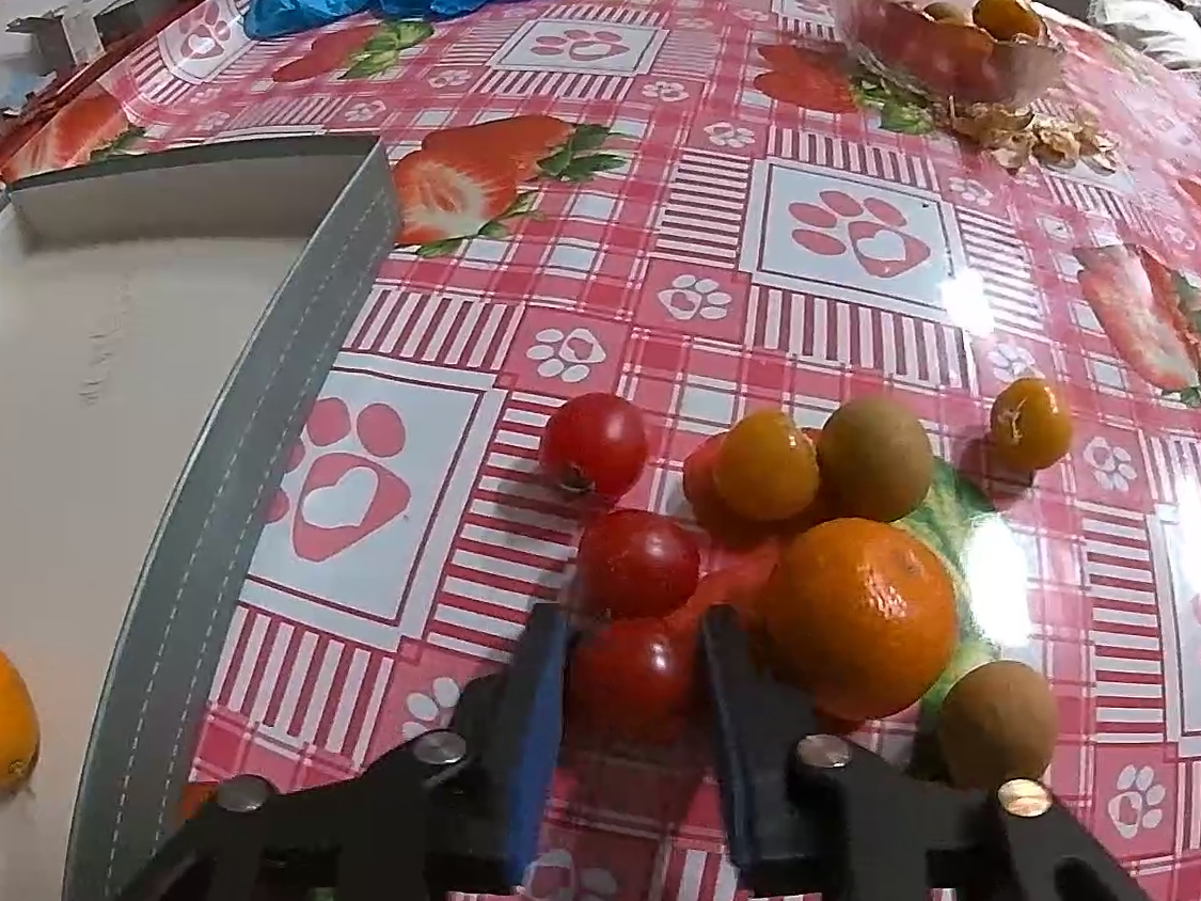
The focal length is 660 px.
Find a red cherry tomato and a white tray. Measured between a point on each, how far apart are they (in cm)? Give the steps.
Red cherry tomato: at (595, 441), depth ~ 13.3 cm
White tray: at (73, 445), depth ~ 14.6 cm
Offset across the image ~ 16.2 cm
Depth offset = 14.6 - 13.3 = 1.3 cm
Total distance = sqrt(offset across the image**2 + depth offset**2) = sqrt(16.2**2 + 1.3**2) = 16.3 cm
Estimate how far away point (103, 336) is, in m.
0.168
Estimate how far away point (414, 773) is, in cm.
7.2
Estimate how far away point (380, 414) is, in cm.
15.8
